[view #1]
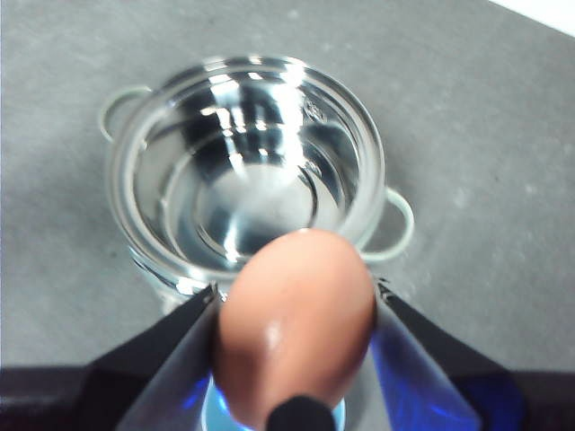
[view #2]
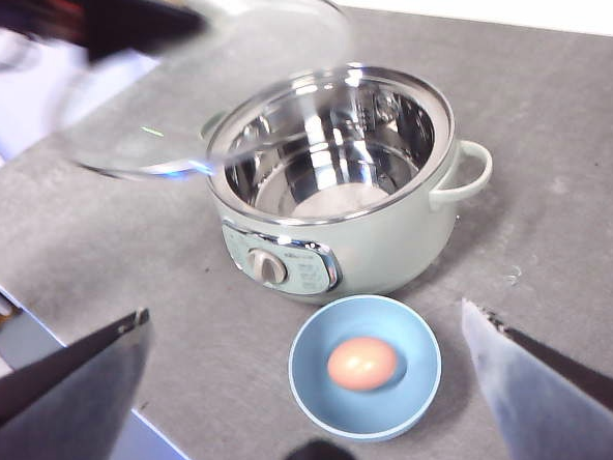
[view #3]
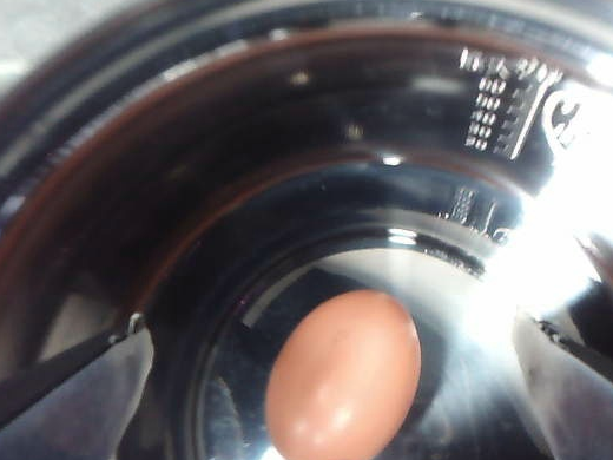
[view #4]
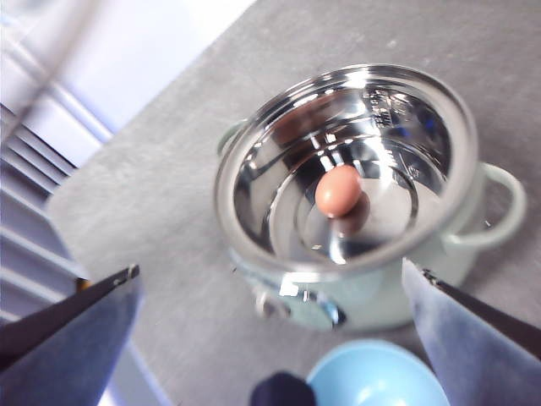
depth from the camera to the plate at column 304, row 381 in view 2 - 387mm
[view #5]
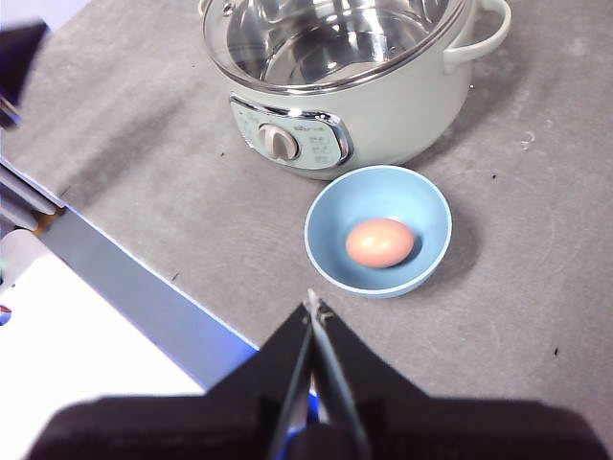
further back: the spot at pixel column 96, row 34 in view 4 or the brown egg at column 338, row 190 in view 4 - the spot at pixel column 96, row 34 in view 4
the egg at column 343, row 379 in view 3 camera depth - 148mm
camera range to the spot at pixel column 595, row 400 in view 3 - 98mm
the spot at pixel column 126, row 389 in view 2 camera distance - 103mm
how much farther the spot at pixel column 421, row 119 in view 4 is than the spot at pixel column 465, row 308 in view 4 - 257mm
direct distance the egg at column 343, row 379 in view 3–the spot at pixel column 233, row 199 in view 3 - 81mm
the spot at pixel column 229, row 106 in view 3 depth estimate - 166mm
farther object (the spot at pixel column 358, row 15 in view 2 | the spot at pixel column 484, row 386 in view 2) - the spot at pixel column 358, row 15 in view 2
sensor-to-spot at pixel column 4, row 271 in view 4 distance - 1370mm
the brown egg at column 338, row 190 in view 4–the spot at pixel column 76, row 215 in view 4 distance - 526mm
